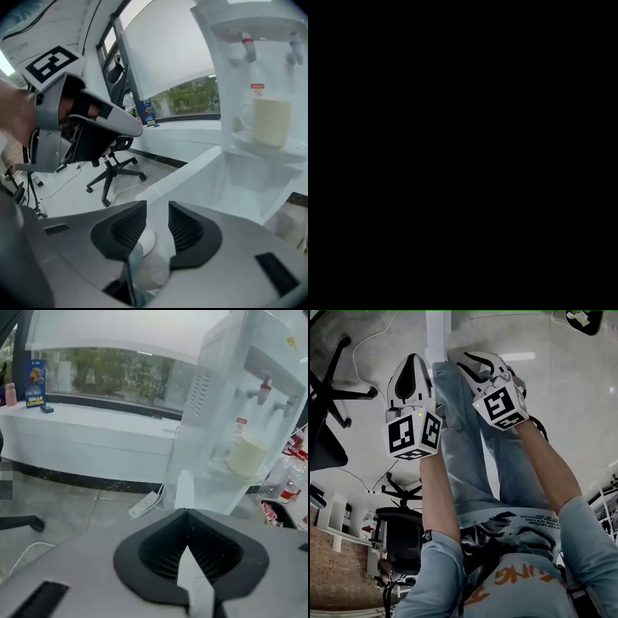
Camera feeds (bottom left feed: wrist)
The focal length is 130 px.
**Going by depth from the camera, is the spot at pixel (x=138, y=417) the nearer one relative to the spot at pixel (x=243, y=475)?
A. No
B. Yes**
A

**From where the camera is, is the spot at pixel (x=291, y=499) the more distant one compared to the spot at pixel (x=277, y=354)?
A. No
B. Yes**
B

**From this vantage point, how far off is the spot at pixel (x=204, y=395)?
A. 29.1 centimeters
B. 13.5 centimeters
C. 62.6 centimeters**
A

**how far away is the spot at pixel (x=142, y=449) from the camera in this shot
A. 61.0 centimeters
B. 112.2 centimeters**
A

